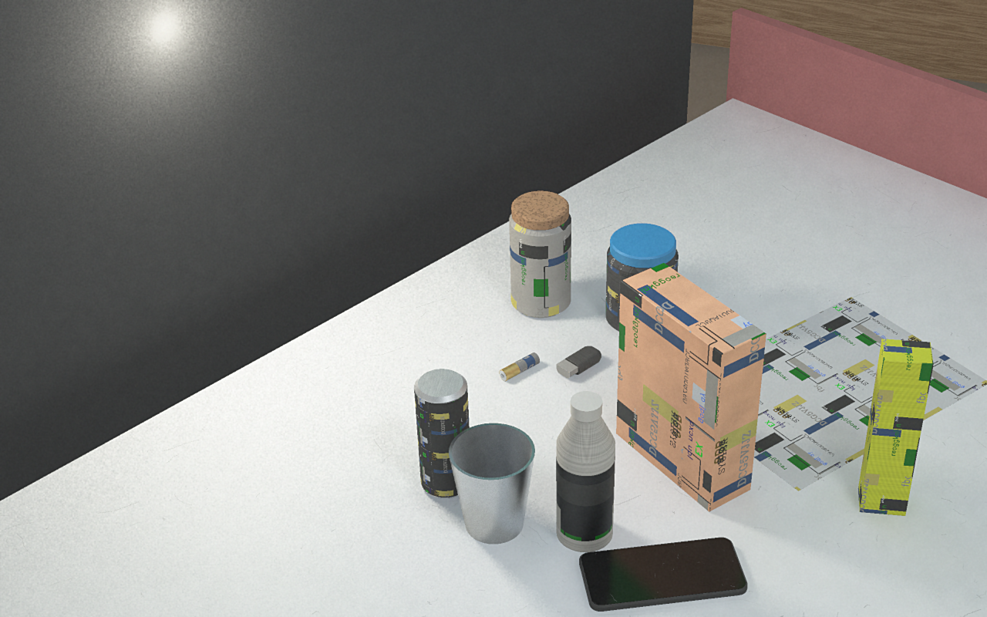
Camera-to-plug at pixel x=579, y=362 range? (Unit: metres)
~1.67 meters
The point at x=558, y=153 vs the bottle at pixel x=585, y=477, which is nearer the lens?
the bottle at pixel x=585, y=477
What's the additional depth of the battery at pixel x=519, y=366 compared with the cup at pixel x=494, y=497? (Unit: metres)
~0.26 meters
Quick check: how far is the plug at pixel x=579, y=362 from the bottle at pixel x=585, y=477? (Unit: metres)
~0.30 meters
